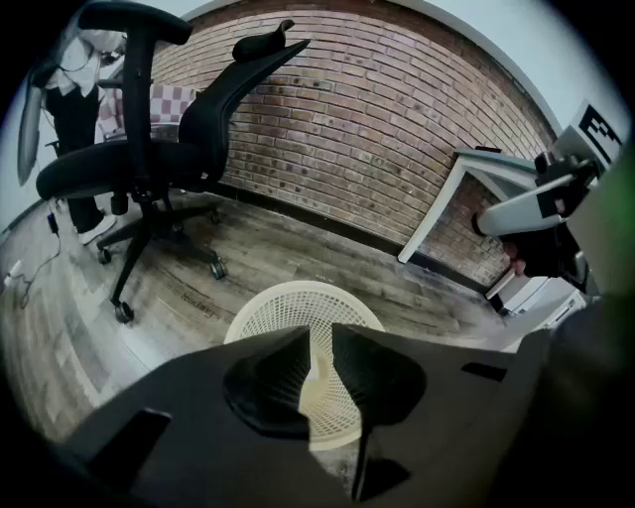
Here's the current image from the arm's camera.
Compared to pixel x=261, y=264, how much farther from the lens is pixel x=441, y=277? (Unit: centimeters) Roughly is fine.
34
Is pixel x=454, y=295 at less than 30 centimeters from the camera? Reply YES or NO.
NO.
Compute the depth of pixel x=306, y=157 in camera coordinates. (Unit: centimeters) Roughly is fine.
75
